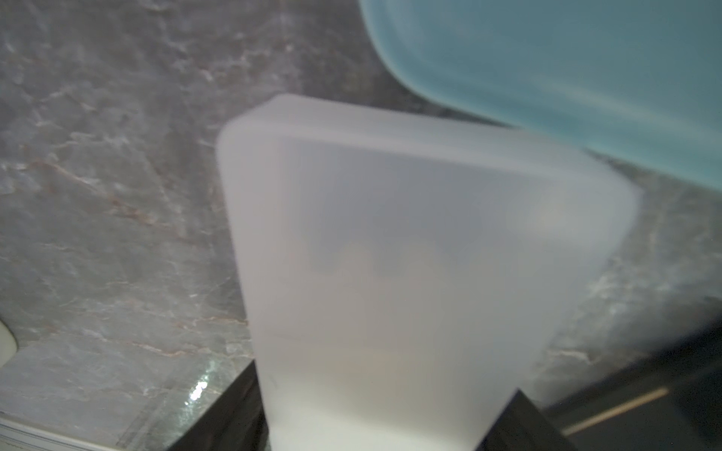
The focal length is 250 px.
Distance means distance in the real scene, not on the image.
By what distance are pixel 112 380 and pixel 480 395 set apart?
0.208 metres

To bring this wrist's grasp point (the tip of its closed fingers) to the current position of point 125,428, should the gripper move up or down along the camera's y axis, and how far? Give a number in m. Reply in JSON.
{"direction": "down", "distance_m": 0.094}

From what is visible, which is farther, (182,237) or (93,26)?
(182,237)

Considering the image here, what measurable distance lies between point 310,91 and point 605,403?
135mm

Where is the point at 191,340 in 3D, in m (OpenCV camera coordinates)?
(-0.081, 0.052, 0.120)

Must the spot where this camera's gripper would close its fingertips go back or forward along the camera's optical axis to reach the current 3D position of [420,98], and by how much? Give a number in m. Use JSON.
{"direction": "back", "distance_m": 0.036}

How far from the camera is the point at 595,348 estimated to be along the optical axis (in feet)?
0.281

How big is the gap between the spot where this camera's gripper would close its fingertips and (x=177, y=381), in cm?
11.8

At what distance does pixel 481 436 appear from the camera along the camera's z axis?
0.071 meters

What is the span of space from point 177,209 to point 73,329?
115mm

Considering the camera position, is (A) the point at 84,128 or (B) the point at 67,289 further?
(B) the point at 67,289

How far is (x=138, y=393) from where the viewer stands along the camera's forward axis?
0.512 feet

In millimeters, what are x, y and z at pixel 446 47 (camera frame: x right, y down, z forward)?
(17, -35, 54)

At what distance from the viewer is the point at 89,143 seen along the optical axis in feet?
0.256

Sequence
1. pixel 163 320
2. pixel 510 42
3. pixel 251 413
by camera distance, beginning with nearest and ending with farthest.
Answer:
1. pixel 510 42
2. pixel 251 413
3. pixel 163 320

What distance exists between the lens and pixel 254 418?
0.076 meters

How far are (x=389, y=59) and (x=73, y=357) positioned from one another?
0.224 m

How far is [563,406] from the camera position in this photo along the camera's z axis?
10.0cm

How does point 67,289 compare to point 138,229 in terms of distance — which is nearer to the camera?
point 138,229

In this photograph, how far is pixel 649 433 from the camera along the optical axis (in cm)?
7.7

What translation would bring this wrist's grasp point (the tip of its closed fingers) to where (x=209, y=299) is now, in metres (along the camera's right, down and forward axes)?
(-0.063, -0.021, 0.009)

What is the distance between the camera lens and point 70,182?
86 millimetres

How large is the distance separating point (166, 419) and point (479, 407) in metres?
0.207

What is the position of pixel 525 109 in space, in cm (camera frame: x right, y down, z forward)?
(3.6, -2.4, 5.7)

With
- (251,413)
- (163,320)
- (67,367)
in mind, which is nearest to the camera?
(251,413)

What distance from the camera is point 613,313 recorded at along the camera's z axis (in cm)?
7.8

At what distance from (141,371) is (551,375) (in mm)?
202
